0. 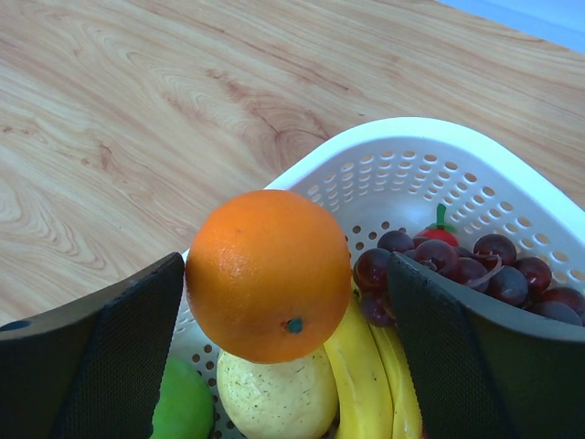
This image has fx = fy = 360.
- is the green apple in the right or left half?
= left
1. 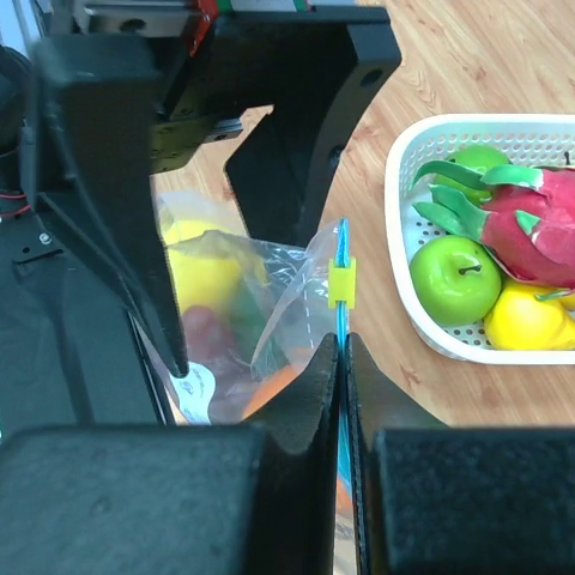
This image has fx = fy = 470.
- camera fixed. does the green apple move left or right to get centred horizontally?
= left
